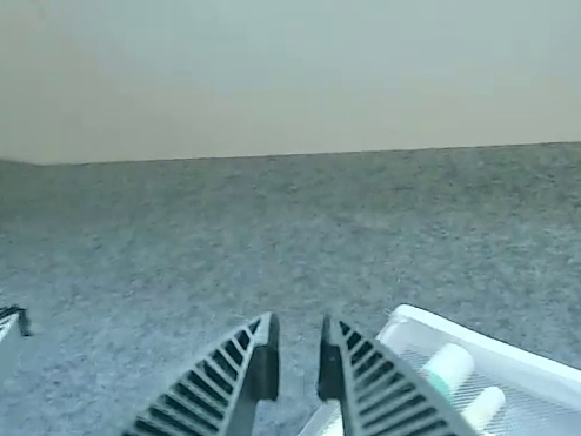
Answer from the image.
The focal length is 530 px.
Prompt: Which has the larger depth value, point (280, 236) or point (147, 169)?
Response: Point (147, 169).

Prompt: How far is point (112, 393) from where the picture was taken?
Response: Around 328 millimeters.

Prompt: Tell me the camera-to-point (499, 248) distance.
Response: Around 349 millimeters.

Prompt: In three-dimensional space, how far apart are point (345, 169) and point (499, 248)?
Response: Around 173 millimeters.

